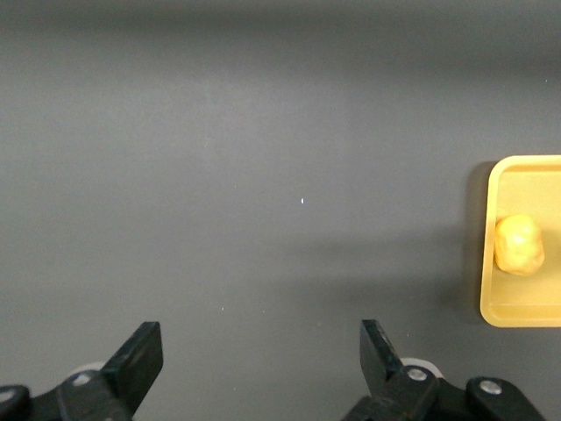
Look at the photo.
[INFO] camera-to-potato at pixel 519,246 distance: 48 cm.
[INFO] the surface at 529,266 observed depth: 48 cm.
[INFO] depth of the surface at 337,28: 50 cm.
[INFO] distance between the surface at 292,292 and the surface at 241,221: 14 cm.
